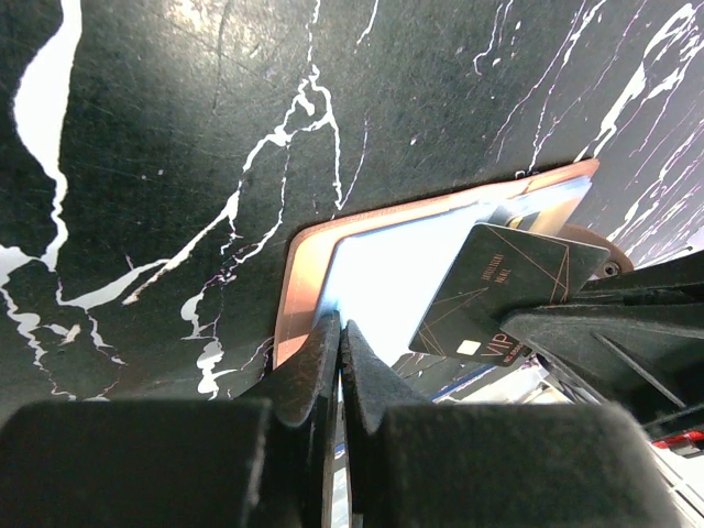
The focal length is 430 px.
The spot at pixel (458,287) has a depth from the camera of 18.1 centimeters.
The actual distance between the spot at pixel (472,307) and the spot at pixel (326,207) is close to 10.2 centimeters.
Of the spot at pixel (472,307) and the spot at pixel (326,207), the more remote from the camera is the spot at pixel (472,307).
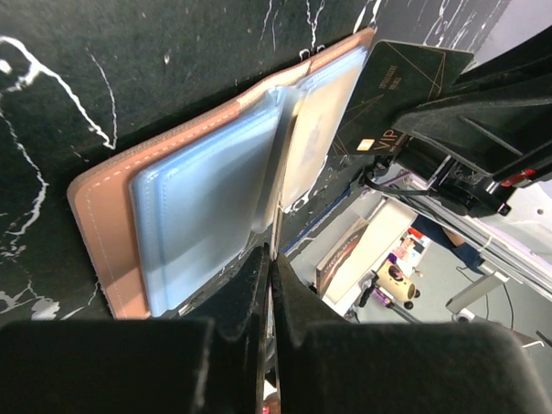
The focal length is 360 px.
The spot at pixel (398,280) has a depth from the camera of 276.1 centimeters.
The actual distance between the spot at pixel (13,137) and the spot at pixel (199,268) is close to 10.5 centimeters.
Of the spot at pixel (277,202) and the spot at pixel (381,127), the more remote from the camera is the spot at pixel (381,127).
